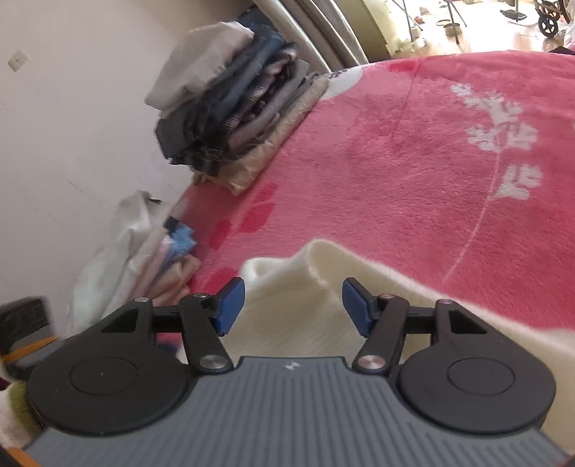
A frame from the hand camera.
Query: Report the depth value at pixel x=408, y=406. Report lengths in cm. Round it. Say it as you would aloud.
Result: Four centimetres
Query: Calculate the distance from pixel x=450, y=281 to pixel x=376, y=345. Report lengths in cm. Round it. Say it as you would aloud.
Result: Twelve centimetres
Query: Tell me how far into the scene pixel x=376, y=345 sits, measured from the camera. Report lengths in cm. Round it. Say it as you would aloud.
Result: Seven centimetres
Query: Need to know if pixel x=307, y=384 is further from the camera than pixel x=467, y=46.
Result: No
Query: How far into the scene is pixel x=223, y=281, counting from the camera in cm? Round it. Say it as you would aloud.
Result: Thirty-one centimetres
Query: Find the real distance, not the image one, between pixel x=403, y=181 and pixel x=467, y=46. Report lengths in cm. Round it. Say it as you would aloud.
Result: One hundred ninety centimetres
Query: Which of pixel x=403, y=181 and pixel x=450, y=281 is at the greater distance from the camera?
Result: Pixel x=403, y=181
